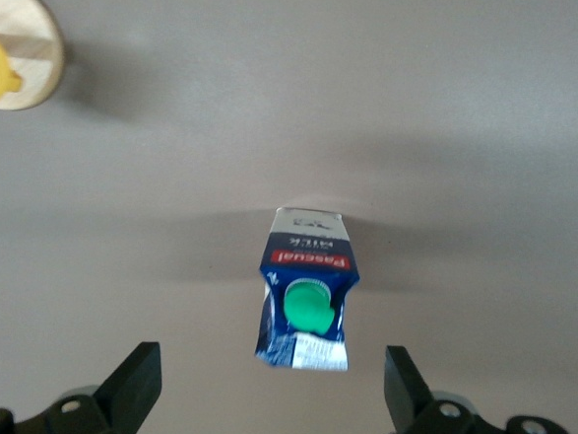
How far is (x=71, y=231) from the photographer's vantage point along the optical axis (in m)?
0.47

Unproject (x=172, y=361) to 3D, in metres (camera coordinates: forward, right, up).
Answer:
(0.506, -0.154, -0.192)

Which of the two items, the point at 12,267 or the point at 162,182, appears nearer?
the point at 162,182

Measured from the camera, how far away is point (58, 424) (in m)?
0.10

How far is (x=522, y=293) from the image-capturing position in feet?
1.52

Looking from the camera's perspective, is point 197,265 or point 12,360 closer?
point 197,265

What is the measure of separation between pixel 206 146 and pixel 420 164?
0.24m

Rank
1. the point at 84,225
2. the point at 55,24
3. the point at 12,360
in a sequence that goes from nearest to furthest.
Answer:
the point at 55,24 < the point at 84,225 < the point at 12,360

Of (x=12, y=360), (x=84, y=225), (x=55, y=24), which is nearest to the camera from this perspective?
(x=55, y=24)

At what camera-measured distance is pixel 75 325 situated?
49.9 cm

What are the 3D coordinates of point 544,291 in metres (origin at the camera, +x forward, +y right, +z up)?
(0.460, 0.316, -0.092)

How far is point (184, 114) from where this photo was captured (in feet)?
1.41

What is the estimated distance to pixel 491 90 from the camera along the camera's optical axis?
16.05 inches

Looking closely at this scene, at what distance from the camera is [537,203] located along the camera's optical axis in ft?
1.43

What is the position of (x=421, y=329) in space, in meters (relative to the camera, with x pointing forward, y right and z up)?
(0.480, 0.170, -0.144)

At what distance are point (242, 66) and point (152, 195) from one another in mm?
181

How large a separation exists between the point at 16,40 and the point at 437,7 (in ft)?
1.45

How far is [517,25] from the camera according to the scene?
391 mm

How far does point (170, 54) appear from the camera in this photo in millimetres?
414

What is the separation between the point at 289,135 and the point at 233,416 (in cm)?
38.7

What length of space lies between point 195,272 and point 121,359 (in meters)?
0.17

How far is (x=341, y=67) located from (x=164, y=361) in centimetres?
42.7
